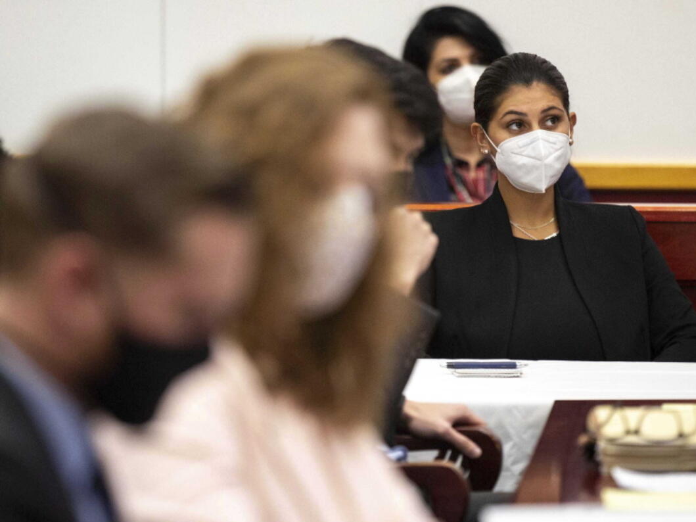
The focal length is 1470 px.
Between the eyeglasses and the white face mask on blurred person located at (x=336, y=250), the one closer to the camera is the white face mask on blurred person.
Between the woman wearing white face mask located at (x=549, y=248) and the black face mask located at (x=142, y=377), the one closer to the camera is the black face mask.
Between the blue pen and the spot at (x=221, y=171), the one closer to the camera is the spot at (x=221, y=171).
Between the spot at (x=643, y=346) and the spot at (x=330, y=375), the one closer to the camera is the spot at (x=330, y=375).
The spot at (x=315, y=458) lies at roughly 5.5 feet from the camera.
